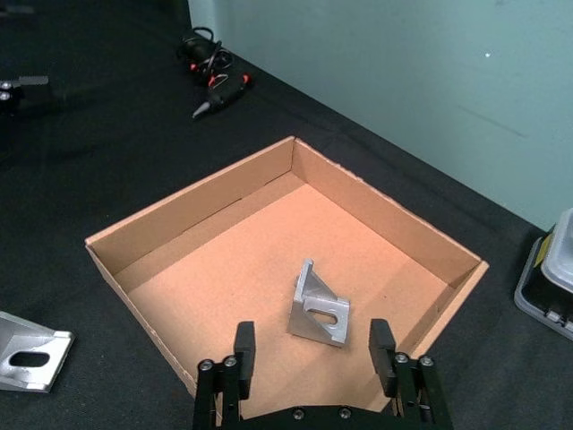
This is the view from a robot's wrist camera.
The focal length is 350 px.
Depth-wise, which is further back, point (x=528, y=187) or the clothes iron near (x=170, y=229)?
No clothes iron visible.

